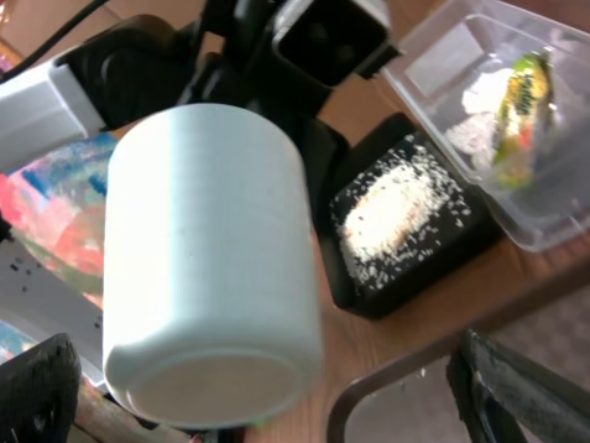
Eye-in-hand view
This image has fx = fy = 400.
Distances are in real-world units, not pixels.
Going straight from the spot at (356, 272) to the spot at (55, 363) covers 44.9cm.
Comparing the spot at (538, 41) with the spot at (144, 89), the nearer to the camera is the spot at (144, 89).
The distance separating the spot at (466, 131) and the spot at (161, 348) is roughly 49.2cm.
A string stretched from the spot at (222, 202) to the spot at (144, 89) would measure 18.8cm.
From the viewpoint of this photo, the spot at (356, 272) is 51.2cm away.
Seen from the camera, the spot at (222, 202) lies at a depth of 10.5cm.
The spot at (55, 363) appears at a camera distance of 8.3cm.
